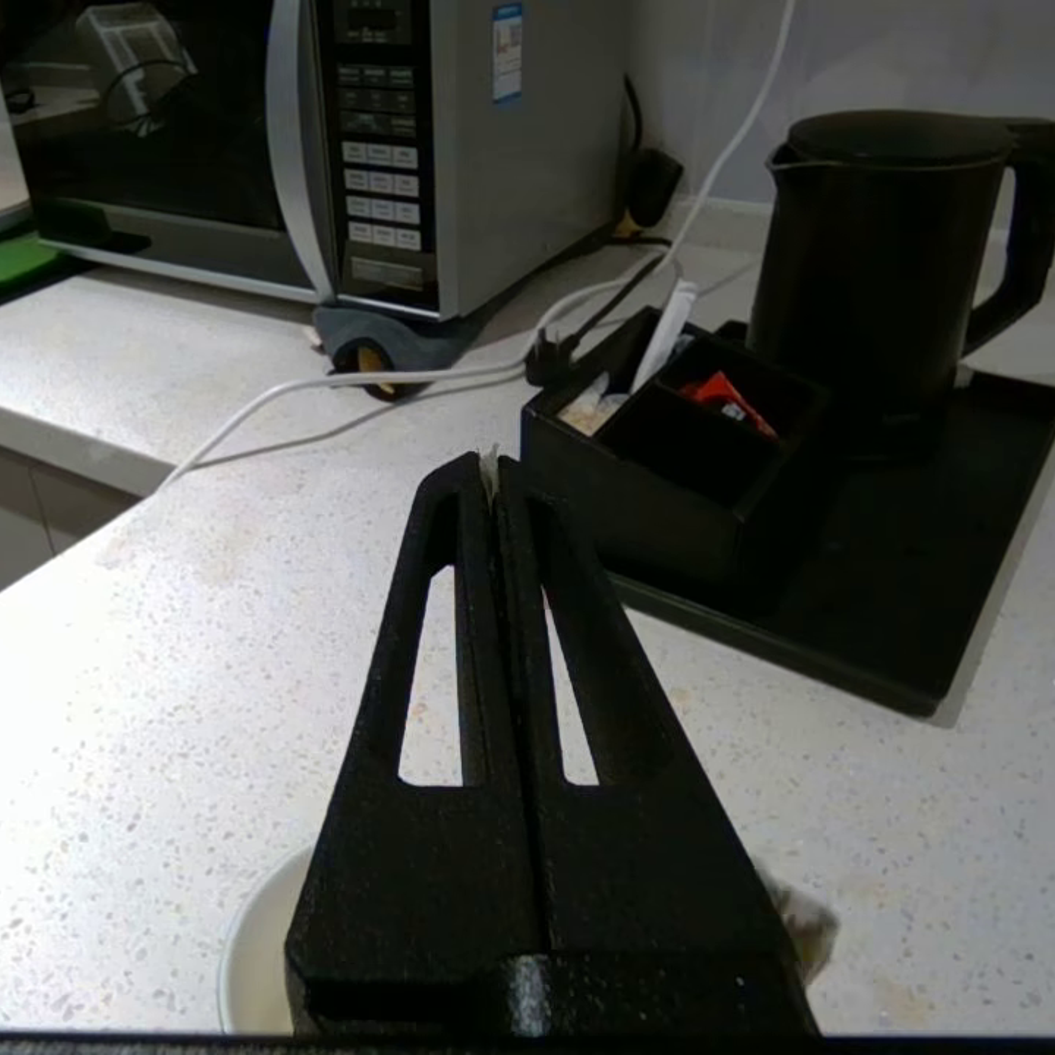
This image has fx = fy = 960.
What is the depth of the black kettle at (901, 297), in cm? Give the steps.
Real size ≈ 19.5 cm
Opposite edges: (883, 452), (924, 114)
Size in pixels = √((924 - 883)² + (452 - 114)²) = 340 px
Depth = focal length · real size / size in pixels = 960 · 19.5 / 340 = 55.1 cm
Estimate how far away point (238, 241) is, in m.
0.796
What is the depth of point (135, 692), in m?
0.461
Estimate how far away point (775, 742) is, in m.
0.419
